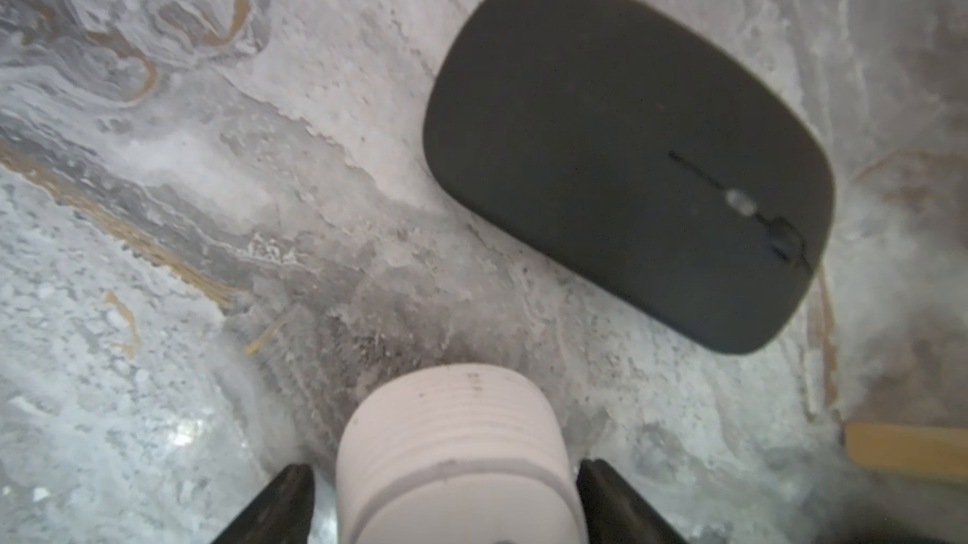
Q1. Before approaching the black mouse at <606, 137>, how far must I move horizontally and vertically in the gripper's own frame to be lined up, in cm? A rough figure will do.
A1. right by 4 centimeters; up by 8 centimeters

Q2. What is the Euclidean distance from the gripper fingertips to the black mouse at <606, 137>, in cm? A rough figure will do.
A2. 9 centimeters

